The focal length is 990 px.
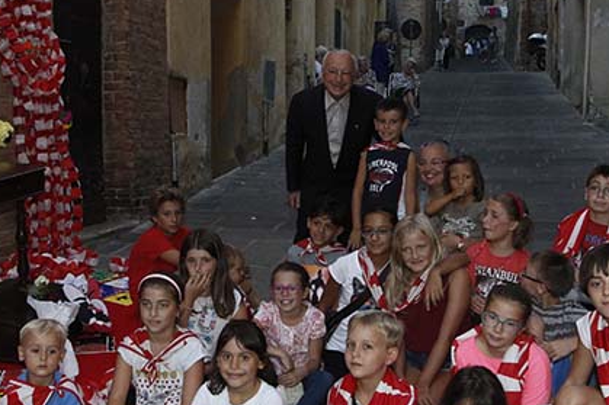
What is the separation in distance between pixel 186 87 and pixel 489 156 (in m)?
4.23

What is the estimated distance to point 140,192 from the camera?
946cm

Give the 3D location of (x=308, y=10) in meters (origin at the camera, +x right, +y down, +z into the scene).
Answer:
(0.06, -3.37, 17.42)

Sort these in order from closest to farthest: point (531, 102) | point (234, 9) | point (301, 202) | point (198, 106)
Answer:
point (301, 202)
point (198, 106)
point (234, 9)
point (531, 102)

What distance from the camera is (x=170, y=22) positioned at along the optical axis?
32.9 feet

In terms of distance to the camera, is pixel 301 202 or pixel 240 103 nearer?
pixel 301 202

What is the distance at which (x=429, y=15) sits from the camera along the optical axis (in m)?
42.9

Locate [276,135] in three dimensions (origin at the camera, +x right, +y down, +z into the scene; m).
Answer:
(-0.43, -1.02, 15.11)

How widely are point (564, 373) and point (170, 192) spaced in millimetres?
2442

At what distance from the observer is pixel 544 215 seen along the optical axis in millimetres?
8788

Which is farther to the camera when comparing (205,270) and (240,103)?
(240,103)

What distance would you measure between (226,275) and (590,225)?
2007 millimetres

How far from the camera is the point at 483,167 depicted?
11.7m

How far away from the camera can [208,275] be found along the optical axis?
4.82 metres

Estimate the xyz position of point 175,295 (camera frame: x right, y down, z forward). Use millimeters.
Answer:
(-548, 393, 4144)

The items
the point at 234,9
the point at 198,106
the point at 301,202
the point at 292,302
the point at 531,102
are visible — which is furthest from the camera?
the point at 531,102

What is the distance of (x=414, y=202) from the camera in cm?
578

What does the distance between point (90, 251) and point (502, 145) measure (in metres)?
7.30

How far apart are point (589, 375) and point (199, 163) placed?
7.35 metres

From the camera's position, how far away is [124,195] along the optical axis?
9.33 meters

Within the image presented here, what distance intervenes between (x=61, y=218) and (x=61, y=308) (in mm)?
2132

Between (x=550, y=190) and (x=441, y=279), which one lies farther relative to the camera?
(x=550, y=190)

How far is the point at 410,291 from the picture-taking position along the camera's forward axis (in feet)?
15.7
